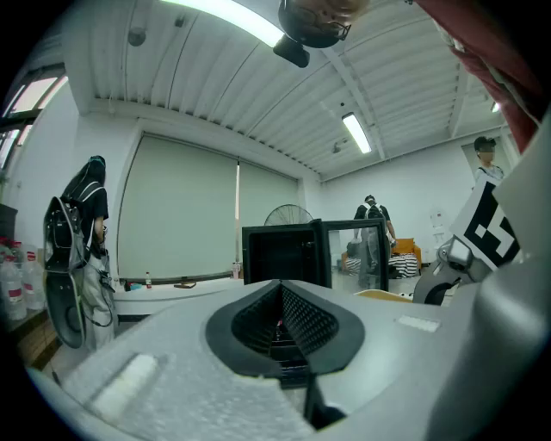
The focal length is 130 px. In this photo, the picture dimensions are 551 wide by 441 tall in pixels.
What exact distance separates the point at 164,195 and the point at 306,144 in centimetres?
279.7

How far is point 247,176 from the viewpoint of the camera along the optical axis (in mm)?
2520

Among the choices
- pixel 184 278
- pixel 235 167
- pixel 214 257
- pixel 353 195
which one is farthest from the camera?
pixel 353 195

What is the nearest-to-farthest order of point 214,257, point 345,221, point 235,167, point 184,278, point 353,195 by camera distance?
point 345,221 < point 184,278 < point 214,257 < point 235,167 < point 353,195

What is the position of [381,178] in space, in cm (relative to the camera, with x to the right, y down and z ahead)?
(269.0, -102.0, 269.6)

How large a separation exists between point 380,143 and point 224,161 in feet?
10.234

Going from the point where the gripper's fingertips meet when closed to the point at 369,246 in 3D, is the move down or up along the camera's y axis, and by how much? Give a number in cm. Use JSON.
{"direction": "down", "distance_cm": 9.0}

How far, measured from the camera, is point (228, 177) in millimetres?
2245

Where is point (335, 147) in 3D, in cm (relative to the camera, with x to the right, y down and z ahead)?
(112.0, -134.6, 215.7)

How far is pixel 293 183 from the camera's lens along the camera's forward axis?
3.426m

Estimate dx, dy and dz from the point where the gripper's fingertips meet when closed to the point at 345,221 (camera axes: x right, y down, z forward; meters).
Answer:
(0.315, -0.039, 0.452)

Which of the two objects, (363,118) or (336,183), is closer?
(363,118)

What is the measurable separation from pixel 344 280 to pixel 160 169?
97.61 inches

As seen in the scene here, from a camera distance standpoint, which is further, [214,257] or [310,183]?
[310,183]

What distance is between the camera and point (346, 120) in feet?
4.694

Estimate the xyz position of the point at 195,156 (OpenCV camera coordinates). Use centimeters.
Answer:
(-136.3, -105.2, 185.9)

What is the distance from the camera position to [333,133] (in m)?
2.162

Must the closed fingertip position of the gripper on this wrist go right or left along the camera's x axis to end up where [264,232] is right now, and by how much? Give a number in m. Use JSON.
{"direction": "left", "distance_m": 0.062}

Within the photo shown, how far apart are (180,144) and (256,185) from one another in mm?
1598

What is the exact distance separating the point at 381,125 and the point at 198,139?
10.759 ft

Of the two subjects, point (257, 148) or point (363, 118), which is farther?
point (257, 148)

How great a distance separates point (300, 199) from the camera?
339.9 cm

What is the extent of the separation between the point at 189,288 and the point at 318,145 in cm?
348.8

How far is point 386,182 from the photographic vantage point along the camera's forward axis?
2.616 meters

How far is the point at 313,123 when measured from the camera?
198.0cm

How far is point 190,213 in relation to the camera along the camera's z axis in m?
1.750

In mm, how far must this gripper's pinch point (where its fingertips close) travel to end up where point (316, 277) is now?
551
